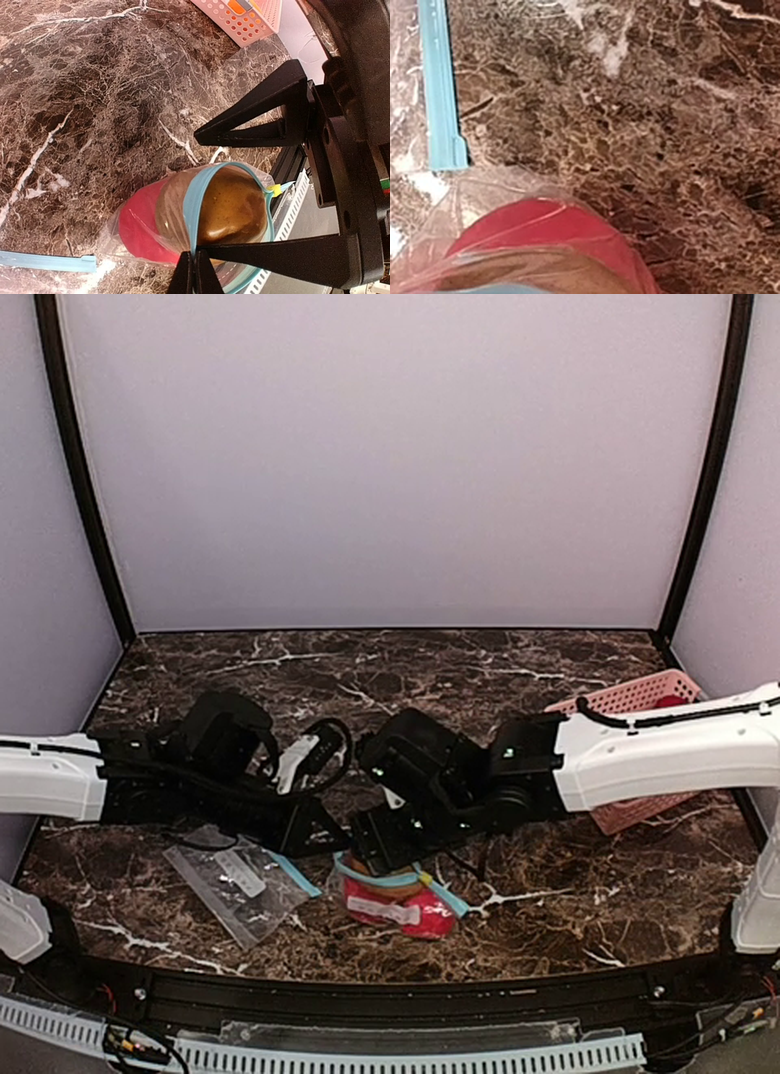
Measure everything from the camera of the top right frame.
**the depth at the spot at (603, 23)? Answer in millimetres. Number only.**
201

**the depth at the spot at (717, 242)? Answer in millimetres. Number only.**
192

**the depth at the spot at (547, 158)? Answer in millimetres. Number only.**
206

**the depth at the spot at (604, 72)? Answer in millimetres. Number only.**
201

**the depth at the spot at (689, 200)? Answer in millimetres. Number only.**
194

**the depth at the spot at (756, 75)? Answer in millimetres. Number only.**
189

